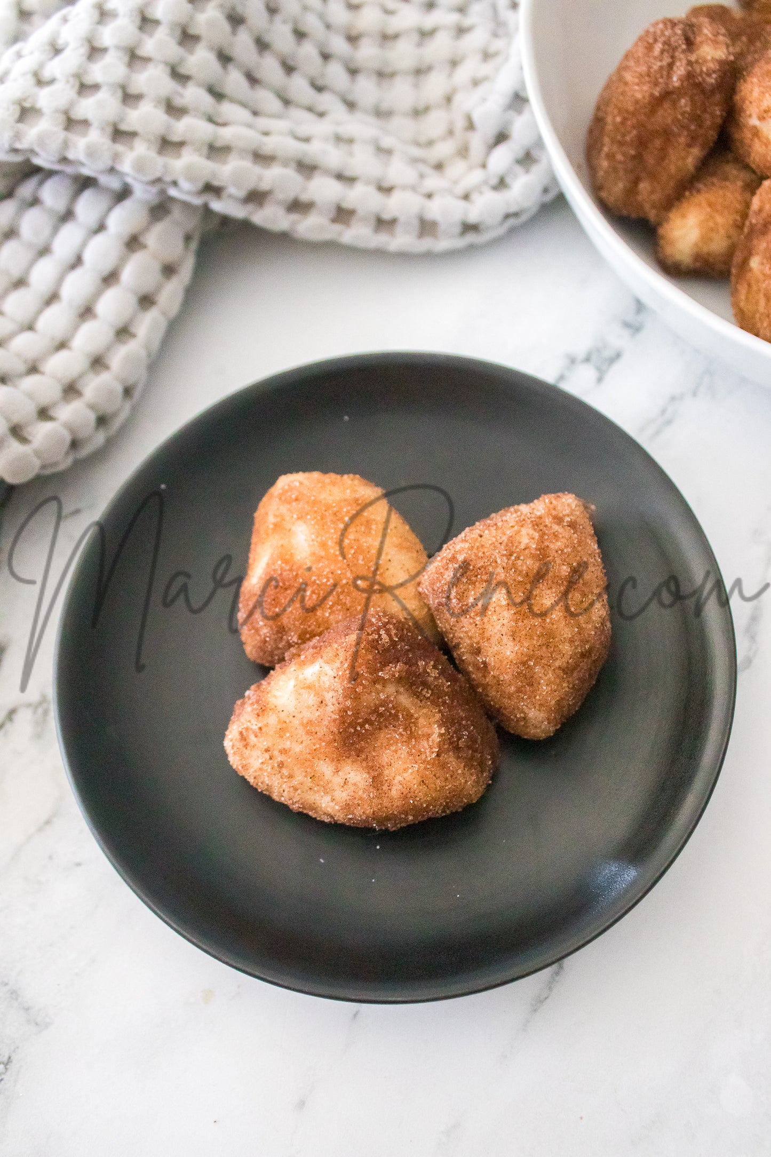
<question>9 cm wide hole, the black plate seen at [538, 794] pass or not</question>
<answer>No</answer>
<question>How wide is the dough piece seen at [364, 729] where the fingers would close on it? A rough figure will do.</question>
<answer>I'd say 6 cm.</answer>
<question>Calculate the distance from the black plate seen at [538, 794] to the dough piece seen at [364, 729]. A rough figure will do.</question>
<answer>About 5 cm, straight-line.</answer>
<question>please estimate depth for the black plate seen at [538, 794]
A rough figure will do.</question>
<answer>Somewhere near 33 cm.</answer>
